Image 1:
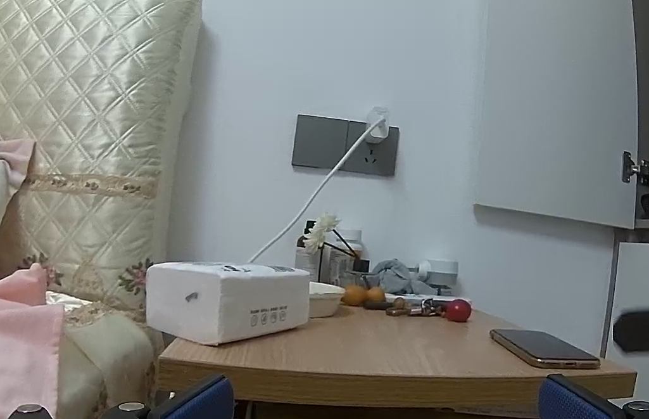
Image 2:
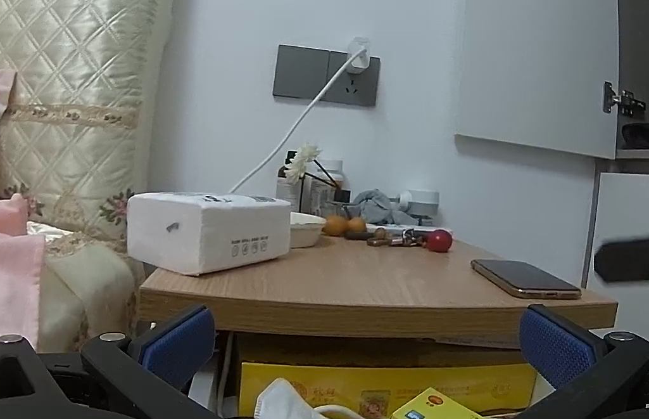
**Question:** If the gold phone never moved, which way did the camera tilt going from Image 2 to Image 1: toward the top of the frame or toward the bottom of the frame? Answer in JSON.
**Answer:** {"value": "toward the top of the frame"}

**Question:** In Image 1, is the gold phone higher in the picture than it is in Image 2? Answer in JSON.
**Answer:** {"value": "no"}

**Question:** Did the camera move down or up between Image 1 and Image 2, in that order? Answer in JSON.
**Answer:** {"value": "down"}

